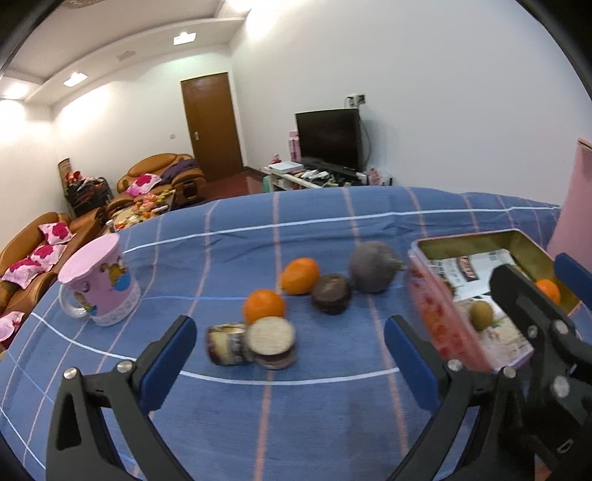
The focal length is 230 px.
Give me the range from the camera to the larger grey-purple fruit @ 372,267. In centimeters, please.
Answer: 19.1 cm
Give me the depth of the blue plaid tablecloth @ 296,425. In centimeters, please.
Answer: 11.7 cm
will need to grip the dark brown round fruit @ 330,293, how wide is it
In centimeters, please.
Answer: 3.4 cm
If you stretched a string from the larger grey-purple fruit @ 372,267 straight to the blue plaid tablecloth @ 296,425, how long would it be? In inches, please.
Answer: 5.6 in
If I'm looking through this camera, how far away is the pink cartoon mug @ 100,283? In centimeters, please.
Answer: 18.3 cm
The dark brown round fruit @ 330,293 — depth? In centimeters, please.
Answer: 19.3 cm
